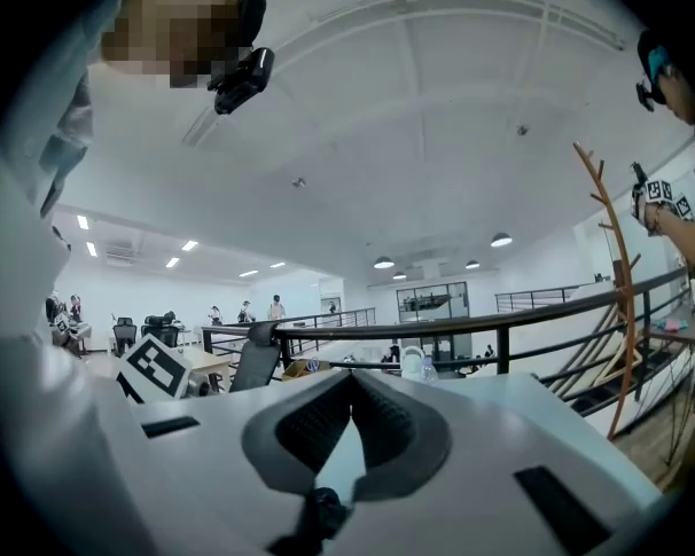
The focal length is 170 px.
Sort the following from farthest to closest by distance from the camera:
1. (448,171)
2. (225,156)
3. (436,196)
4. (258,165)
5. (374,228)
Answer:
(374,228)
(436,196)
(448,171)
(258,165)
(225,156)

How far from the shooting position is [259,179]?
106.68 inches

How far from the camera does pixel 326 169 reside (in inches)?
108.83

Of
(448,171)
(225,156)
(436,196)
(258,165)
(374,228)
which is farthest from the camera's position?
(374,228)

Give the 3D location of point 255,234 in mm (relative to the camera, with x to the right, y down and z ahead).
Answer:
(-1637, -775, 2840)

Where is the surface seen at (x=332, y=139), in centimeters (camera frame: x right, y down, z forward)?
(-24.9, -207.9, 219.8)

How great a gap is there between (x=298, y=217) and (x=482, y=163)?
3925 millimetres

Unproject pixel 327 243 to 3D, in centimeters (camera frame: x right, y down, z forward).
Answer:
(-56.4, -96.6, 478.8)

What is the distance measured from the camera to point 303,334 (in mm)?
1103

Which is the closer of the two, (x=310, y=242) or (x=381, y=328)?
(x=381, y=328)

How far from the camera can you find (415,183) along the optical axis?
317.9 cm

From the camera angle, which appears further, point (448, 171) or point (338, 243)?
point (338, 243)

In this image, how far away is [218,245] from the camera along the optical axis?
231.1 centimetres

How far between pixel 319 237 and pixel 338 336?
374.3 centimetres

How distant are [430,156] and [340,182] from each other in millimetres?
1731

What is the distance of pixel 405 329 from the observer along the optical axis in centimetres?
88.2

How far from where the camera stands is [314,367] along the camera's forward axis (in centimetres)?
79.3

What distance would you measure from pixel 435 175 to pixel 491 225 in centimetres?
311.1

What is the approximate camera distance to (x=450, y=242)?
5.66 m

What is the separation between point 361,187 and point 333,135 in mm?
1275

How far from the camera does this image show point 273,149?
2.21 metres

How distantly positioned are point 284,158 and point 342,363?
118.34 inches

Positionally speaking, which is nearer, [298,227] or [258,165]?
[258,165]
